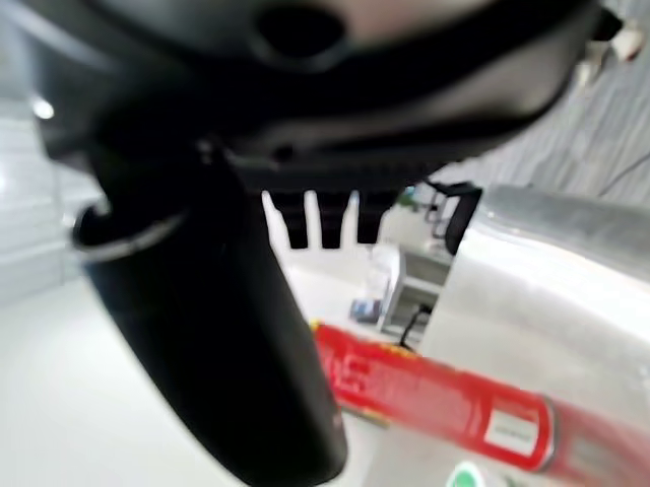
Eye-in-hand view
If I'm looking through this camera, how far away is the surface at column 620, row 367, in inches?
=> 9.3 in
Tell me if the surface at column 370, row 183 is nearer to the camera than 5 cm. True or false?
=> false
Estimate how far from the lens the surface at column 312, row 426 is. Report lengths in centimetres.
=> 8.7 cm
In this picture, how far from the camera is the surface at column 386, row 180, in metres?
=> 0.078 m
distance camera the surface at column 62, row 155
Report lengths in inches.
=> 2.1 in
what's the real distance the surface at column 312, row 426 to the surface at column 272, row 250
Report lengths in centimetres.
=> 5.2 cm
